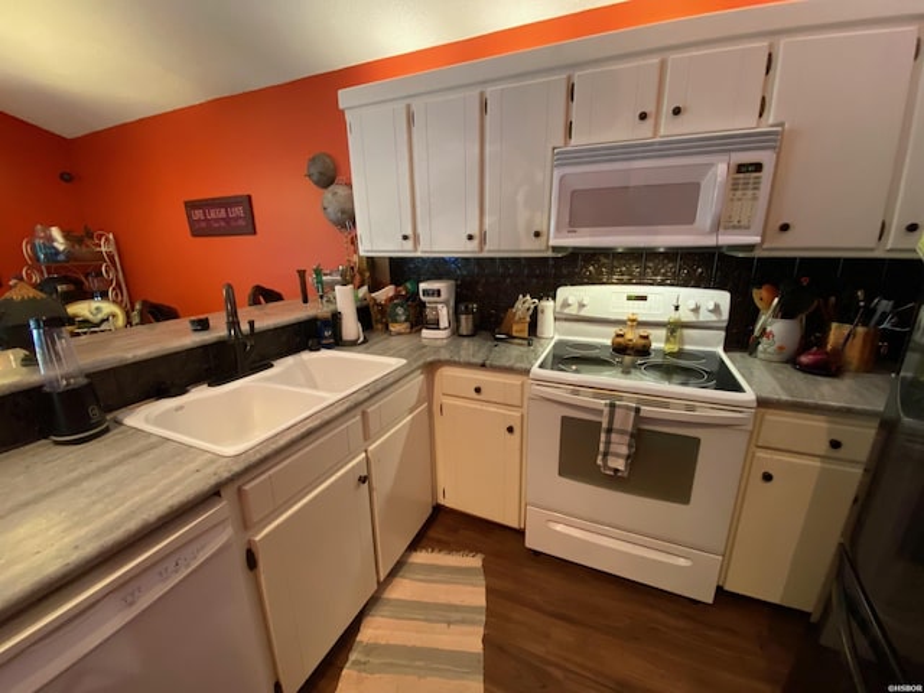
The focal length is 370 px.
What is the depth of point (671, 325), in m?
1.71
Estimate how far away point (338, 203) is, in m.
2.61
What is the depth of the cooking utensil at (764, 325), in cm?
162.1
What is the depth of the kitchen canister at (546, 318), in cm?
197.8
